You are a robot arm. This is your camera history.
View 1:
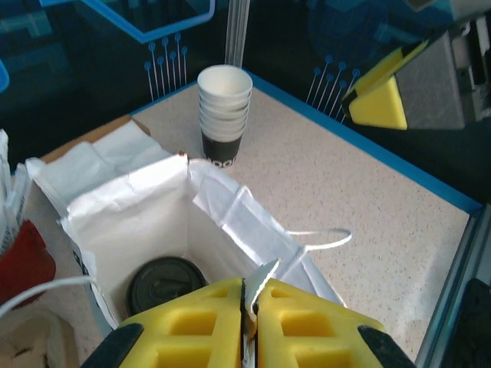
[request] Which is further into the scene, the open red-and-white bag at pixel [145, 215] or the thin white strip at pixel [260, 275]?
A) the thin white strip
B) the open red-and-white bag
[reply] B
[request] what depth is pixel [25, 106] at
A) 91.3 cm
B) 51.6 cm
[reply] B
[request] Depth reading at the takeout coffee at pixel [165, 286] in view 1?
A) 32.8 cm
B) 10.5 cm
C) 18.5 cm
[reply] A
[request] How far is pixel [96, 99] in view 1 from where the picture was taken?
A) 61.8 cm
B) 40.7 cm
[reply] A
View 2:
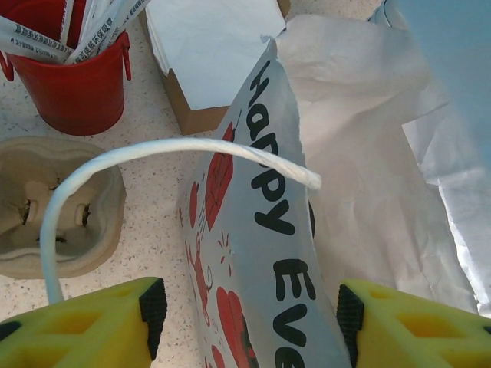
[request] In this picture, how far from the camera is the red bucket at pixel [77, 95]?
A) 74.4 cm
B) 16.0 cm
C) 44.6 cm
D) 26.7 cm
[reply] D
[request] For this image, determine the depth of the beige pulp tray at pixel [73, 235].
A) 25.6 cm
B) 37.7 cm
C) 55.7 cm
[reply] A
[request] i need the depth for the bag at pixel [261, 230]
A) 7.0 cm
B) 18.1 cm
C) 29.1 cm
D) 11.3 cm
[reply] D
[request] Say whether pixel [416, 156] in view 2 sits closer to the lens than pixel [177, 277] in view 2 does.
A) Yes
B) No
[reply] A
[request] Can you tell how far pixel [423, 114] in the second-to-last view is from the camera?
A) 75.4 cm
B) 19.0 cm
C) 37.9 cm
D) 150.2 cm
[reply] B
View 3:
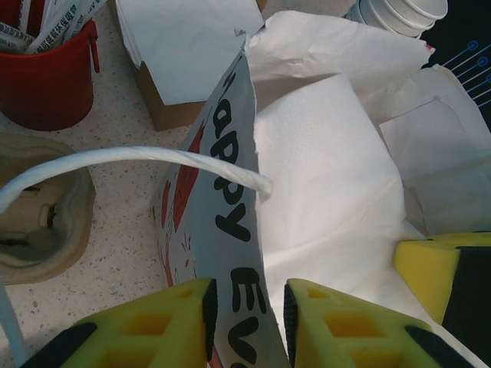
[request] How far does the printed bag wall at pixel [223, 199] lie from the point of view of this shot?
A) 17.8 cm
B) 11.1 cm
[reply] B
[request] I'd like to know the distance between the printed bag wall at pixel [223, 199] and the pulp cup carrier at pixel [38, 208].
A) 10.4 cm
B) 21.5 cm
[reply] B
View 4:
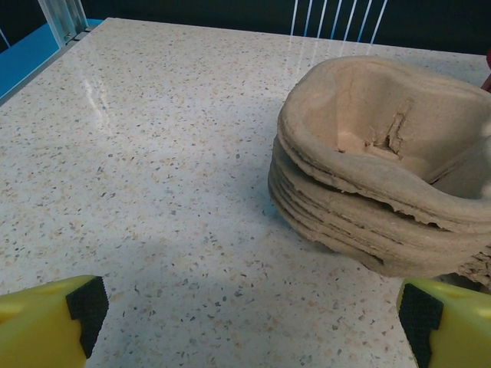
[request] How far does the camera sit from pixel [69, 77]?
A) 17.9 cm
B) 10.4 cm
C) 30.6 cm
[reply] C
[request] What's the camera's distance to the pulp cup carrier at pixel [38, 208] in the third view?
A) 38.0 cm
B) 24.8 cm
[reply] B
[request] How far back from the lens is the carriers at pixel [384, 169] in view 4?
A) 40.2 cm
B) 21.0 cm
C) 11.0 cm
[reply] C
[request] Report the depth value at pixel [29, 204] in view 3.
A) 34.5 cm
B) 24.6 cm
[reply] B
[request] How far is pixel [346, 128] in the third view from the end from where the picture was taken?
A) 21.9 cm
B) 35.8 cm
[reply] A
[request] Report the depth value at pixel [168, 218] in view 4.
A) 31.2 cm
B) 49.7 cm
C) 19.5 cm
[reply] C
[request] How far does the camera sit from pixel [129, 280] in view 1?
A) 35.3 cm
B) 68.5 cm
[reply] A
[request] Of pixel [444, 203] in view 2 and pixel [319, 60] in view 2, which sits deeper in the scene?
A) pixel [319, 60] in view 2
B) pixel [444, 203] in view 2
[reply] B
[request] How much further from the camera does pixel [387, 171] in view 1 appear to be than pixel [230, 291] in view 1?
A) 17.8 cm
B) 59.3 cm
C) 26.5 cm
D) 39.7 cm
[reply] B
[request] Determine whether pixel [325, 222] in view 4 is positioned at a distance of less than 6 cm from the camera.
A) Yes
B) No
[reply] B
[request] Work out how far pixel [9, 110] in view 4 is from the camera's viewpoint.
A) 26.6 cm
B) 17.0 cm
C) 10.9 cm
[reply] A
